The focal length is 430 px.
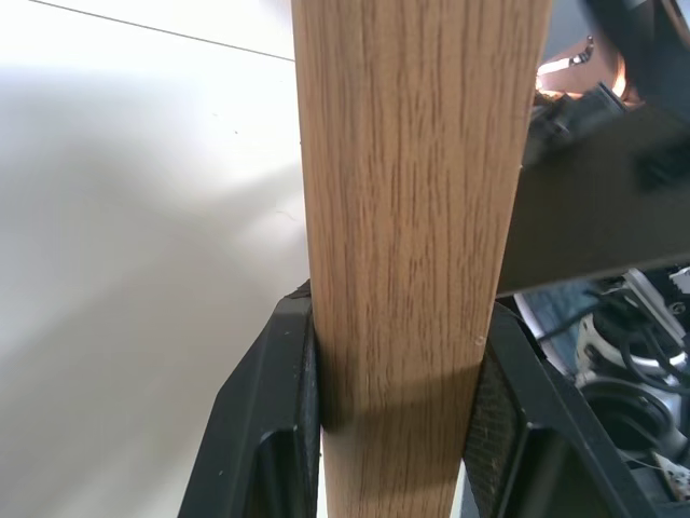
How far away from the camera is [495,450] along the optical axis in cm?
6.3

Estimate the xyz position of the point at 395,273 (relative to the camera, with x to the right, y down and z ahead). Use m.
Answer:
(0.007, 0.002, 0.060)

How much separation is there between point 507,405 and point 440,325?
0.014 meters

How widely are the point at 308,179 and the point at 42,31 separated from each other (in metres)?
0.244

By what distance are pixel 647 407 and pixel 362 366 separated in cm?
33.6

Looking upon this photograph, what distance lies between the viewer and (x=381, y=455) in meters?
0.076

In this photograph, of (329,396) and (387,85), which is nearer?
(387,85)

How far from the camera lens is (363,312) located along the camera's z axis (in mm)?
62

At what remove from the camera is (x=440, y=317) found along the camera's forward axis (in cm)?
6.4

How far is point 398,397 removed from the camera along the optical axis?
0.227 ft

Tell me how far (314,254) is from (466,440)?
0.146ft

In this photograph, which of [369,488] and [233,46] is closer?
[369,488]

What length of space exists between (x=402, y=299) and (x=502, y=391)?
20 millimetres

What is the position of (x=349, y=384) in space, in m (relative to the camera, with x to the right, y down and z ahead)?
(0.001, 0.020, 0.068)

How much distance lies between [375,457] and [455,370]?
2.3 cm

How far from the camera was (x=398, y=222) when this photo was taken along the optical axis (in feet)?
0.190

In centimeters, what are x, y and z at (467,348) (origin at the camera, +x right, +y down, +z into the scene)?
(1.9, 1.4, 6.7)

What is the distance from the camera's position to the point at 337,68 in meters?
0.052

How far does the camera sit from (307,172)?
6.2cm

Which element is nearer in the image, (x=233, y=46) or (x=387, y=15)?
(x=387, y=15)

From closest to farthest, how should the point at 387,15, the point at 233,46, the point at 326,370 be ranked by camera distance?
1. the point at 387,15
2. the point at 326,370
3. the point at 233,46

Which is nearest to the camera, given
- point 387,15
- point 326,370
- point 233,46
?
point 387,15

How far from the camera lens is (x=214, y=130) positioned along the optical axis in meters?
0.297
